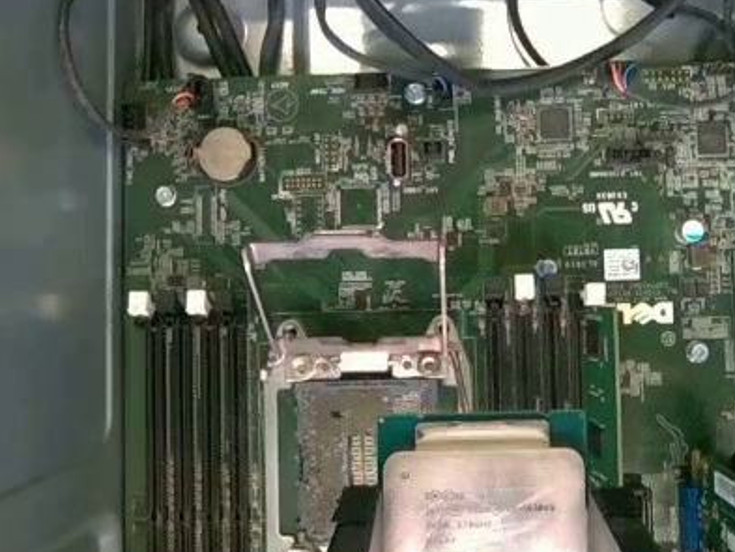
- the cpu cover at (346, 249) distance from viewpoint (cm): 27.7
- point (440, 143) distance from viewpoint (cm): 26.8
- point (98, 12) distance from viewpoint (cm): 27.1
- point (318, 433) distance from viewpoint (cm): 27.4
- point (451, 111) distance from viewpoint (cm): 27.2
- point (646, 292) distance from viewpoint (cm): 26.3
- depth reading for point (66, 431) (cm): 25.2
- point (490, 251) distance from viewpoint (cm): 27.0
